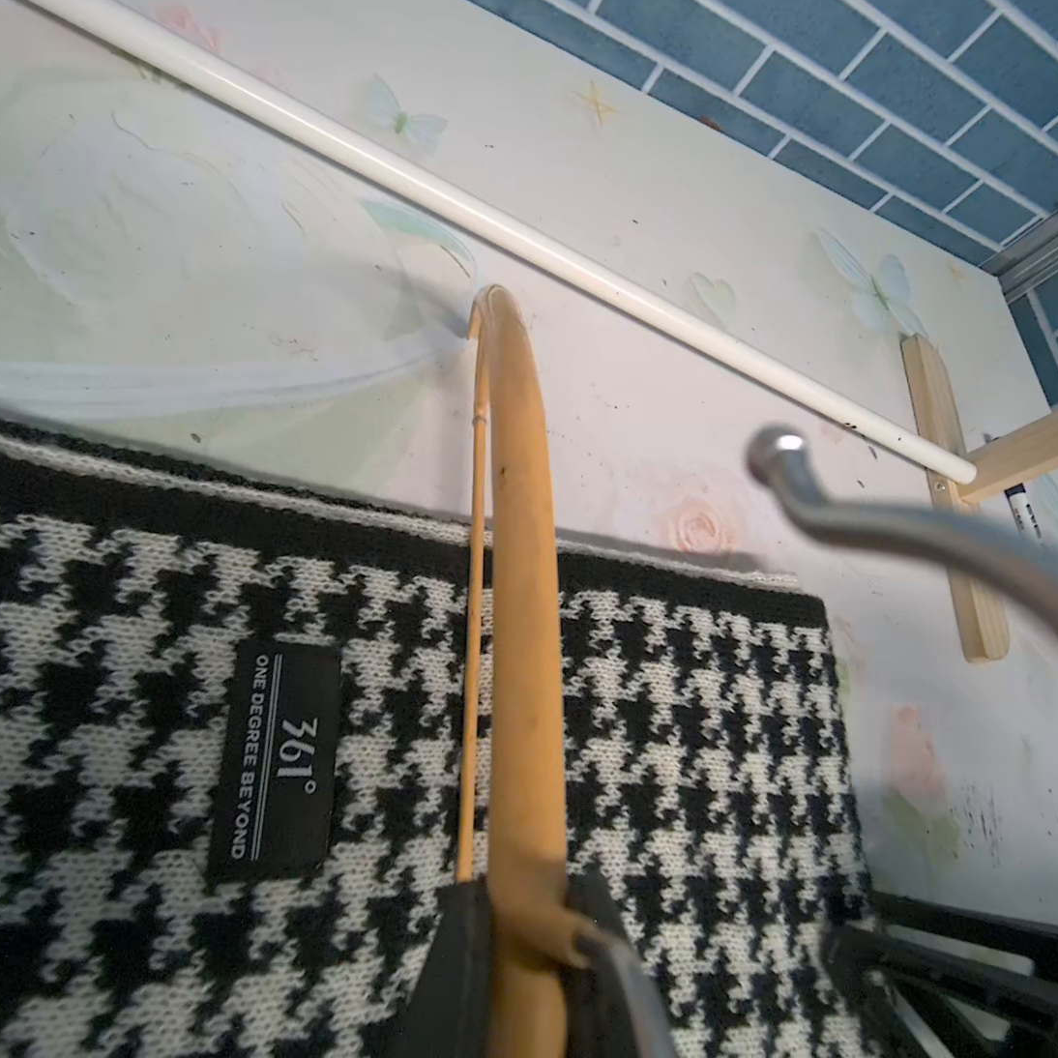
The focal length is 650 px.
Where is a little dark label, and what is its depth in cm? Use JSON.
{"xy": [270, 837], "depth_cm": 16.4}
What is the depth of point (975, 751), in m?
0.345
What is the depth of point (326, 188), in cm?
27.5
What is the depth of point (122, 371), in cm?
21.0
